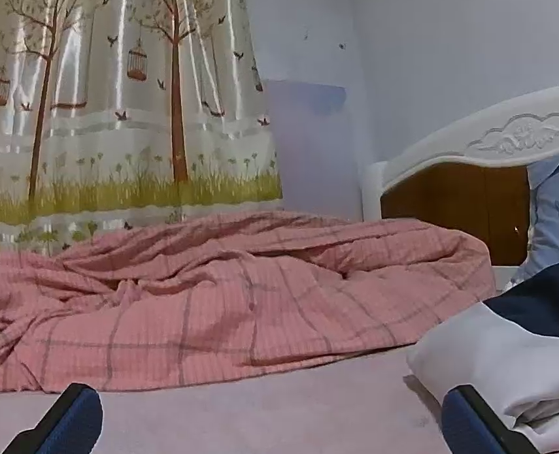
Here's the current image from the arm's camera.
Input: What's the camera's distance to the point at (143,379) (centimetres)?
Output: around 51.4 cm
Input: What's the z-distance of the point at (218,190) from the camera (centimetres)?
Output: around 124.2 cm
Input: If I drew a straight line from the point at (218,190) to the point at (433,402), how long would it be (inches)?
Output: around 38.2 in
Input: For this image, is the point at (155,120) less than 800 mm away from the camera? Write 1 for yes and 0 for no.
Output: 0
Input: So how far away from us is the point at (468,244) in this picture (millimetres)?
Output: around 800 mm
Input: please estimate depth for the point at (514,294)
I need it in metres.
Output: around 0.385 m
